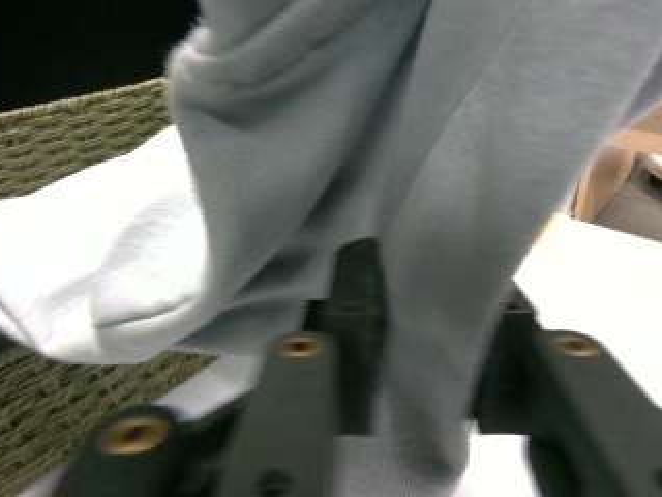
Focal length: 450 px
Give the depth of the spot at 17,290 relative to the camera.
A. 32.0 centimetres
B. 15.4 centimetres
B

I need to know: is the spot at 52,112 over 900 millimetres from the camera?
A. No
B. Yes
A

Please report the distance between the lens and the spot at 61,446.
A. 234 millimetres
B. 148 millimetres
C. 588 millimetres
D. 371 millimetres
A

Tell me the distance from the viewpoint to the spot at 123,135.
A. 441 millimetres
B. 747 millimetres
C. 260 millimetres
A

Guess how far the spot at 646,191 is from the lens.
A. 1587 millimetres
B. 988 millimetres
A

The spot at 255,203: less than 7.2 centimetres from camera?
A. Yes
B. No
B

